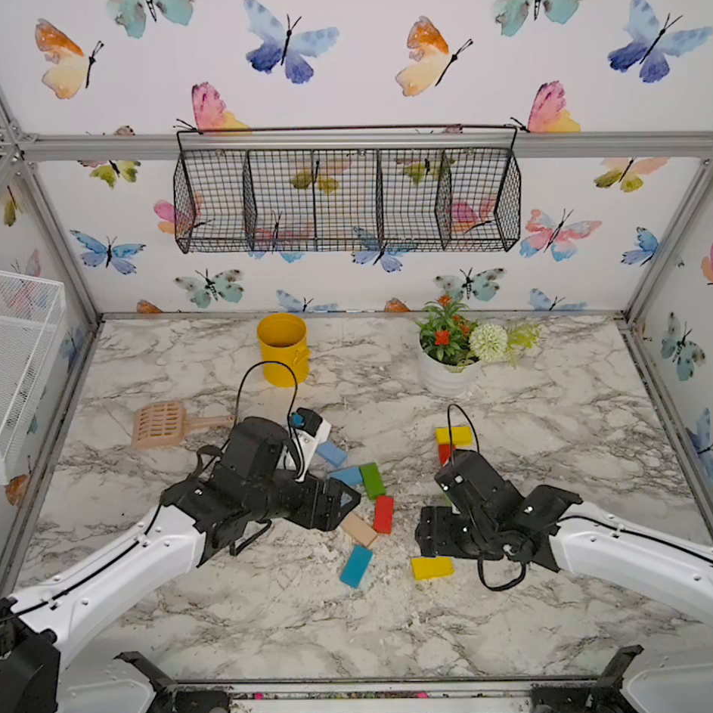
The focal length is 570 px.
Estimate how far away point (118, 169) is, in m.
1.009
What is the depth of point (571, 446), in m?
1.032
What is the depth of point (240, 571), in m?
0.885
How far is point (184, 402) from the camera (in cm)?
109.2
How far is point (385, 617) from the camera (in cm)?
84.6
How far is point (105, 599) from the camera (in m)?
0.476
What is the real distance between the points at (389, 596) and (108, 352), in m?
0.736
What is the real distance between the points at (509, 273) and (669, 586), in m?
0.808
